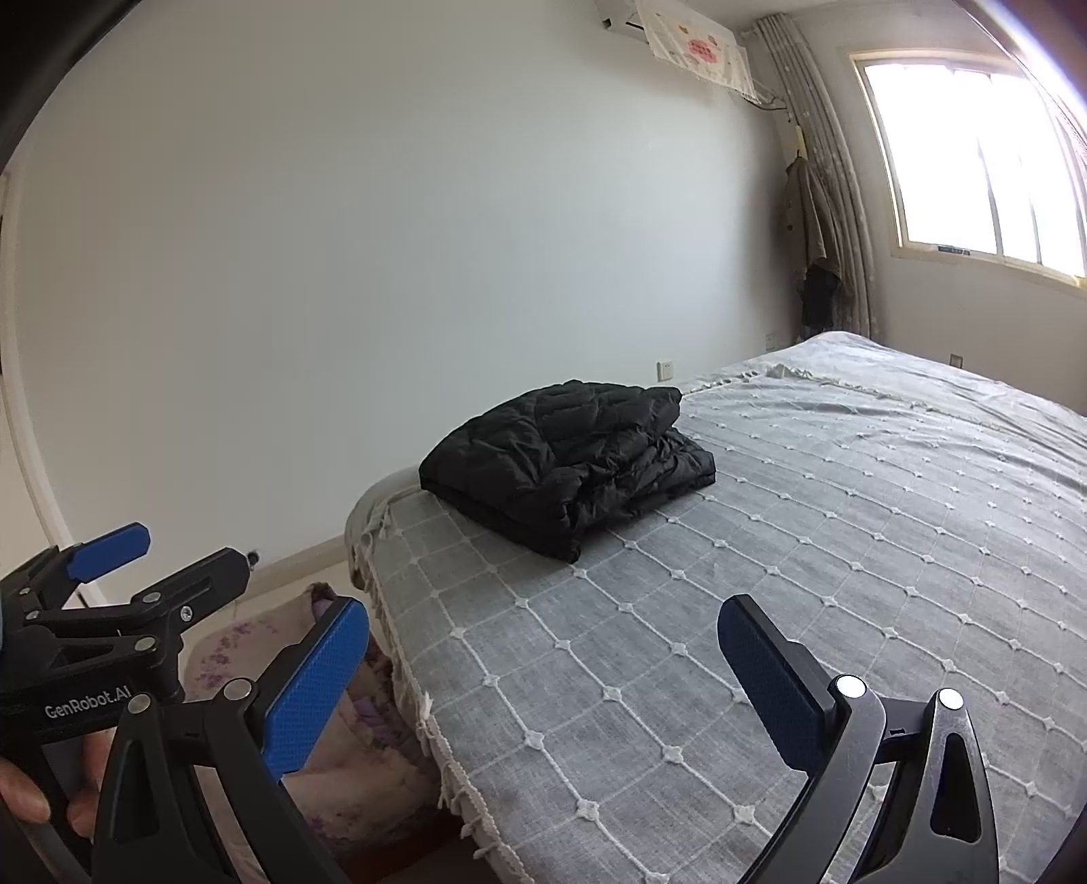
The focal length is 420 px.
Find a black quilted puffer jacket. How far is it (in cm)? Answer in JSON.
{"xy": [568, 458], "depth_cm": 47.8}
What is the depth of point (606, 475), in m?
0.447
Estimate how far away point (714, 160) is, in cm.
145.4
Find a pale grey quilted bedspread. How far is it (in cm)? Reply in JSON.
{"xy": [896, 504], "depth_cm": 39.9}
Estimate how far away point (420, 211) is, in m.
1.095
